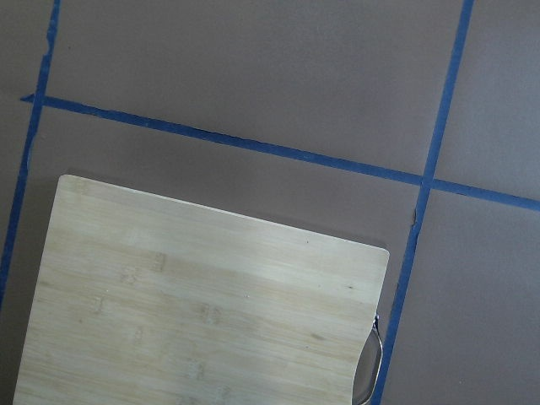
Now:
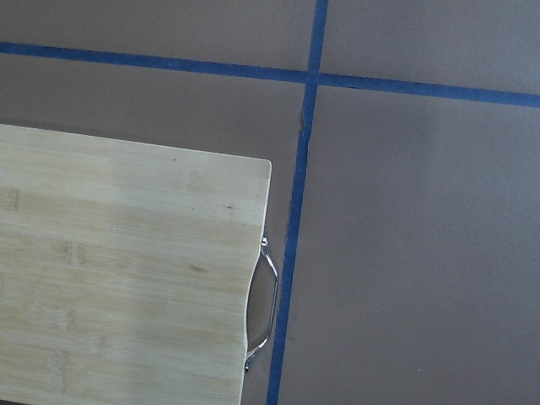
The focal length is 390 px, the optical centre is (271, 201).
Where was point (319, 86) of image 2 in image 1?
[431, 189]
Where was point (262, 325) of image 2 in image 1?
[363, 386]
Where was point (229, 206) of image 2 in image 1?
[350, 286]
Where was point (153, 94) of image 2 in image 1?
[289, 181]
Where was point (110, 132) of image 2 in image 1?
[247, 210]
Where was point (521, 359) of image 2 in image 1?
out of view
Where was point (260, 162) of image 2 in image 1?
[381, 251]
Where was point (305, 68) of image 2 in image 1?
[421, 173]
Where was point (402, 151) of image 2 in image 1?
[495, 251]
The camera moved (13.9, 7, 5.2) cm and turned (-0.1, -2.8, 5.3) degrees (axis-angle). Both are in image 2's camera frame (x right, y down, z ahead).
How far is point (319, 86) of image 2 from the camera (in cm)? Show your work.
Same point in image 1: (431, 189)
Lens distortion: small
With the camera's turn undone = (431, 189) rotated by (0.1, 2.8, -5.3) degrees = (452, 172)
Disparity in x = 452 − 319 = 133 px
Pixels from centre = 452 − 271 = 181 px
Depth = (focal length × move right − pixels from centre × move ahead) ÷ disparity = (390 × 13.9 − 181 × 5.2) ÷ 133 = (5421 − 941.2) ÷ 133 = 4479.8 ÷ 133 = 33.7 cm
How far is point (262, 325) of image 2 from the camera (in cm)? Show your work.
Same point in image 1: (363, 386)
Lens distortion: small
With the camera's turn undone = (363, 386) rotated by (0.1, 2.8, -5.3) degrees = (400, 377)
Disparity in x = 400 − 262 = 138 px
Pixels from centre = 400 − 271 = 129 px
Depth = (focal length × move right − pixels from centre × move ahead) ÷ disparity = (390 × 13.9 − 129 × 5.2) ÷ 138 = (5421 − 670.8) ÷ 138 = 4750.2 ÷ 138 = 34.4 cm
